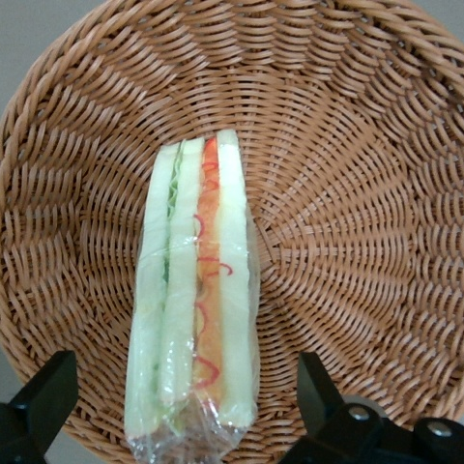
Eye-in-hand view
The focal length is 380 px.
[request] How far am I from the basket seen at x=370, y=193, measured at the fingertips in millimetres? Tell me briefly.
[reply] That's about 144 millimetres.
[request] How far am I from the wrapped sandwich seen at x=193, y=301, measured at the fingertips in millimetres? Tell me briefly.
[reply] That's about 29 millimetres.
